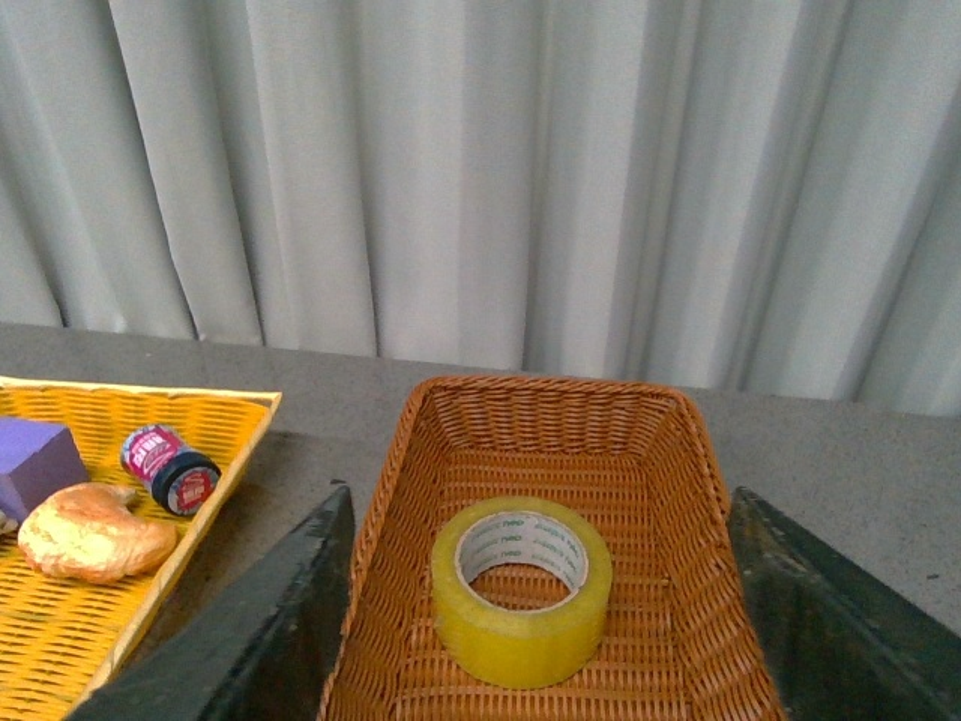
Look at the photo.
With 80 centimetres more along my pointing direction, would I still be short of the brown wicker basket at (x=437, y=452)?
no
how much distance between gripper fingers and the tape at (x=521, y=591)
338 millimetres
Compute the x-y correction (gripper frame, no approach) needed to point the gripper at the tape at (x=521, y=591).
right: 19 millimetres; down: 269 millimetres
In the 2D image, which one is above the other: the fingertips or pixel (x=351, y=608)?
the fingertips
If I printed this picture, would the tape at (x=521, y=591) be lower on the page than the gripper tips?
yes
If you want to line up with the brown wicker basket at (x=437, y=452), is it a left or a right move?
left
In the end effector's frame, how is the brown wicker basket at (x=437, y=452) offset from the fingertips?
left: 46 millimetres; down: 248 millimetres; forward: 330 millimetres
